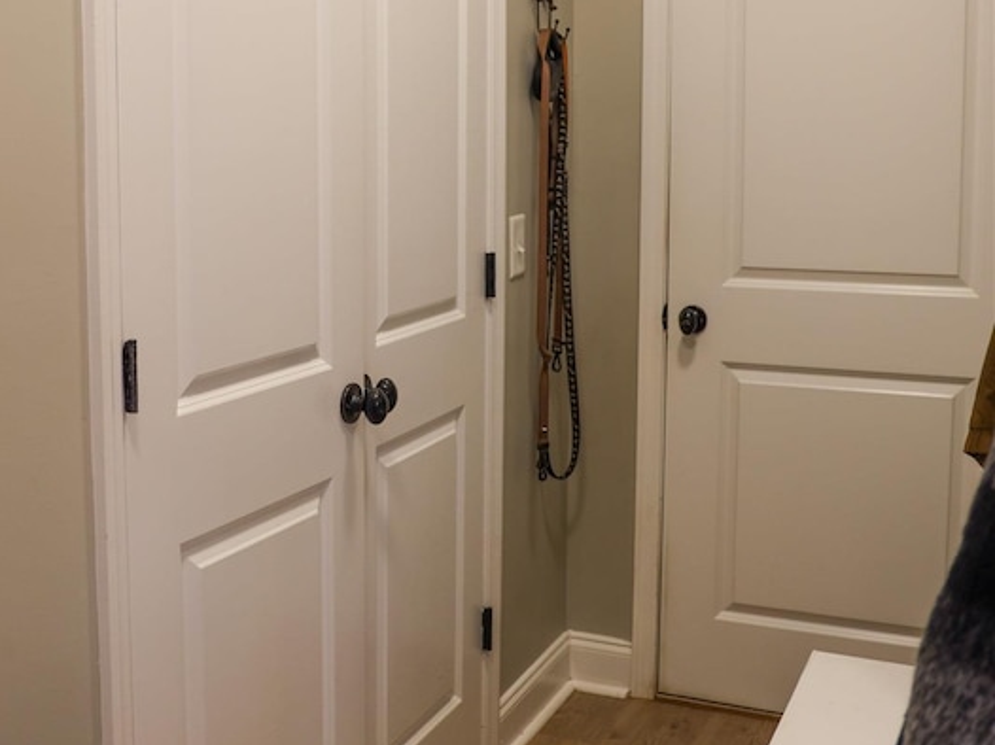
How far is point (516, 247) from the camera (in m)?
3.051
